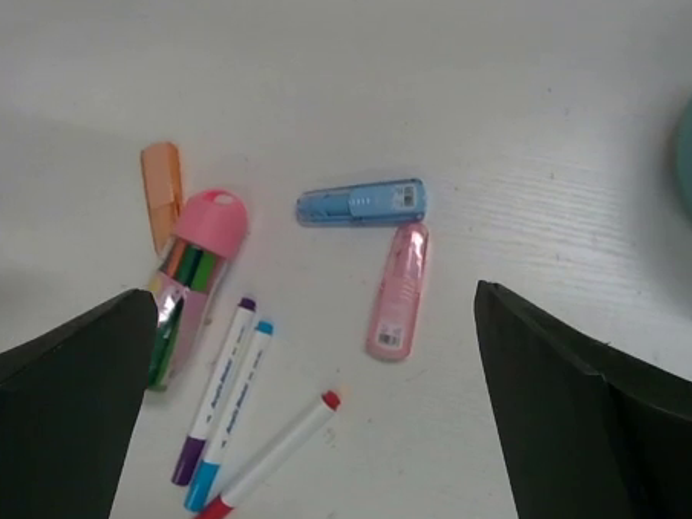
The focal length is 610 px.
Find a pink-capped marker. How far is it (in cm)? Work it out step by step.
Location: (398, 300)
Edges: (385, 360), (413, 224)
Size in pixels = sqrt((413 - 385)^2 + (360 - 224)^2) = 139 px
Physical size: about 8.6 cm
Depth = focal length * physical size / size in pixels = 610 * 8.6 / 139 = 37.7 cm
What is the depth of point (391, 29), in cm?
42.8
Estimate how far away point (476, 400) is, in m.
0.355
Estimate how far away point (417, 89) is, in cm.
41.2
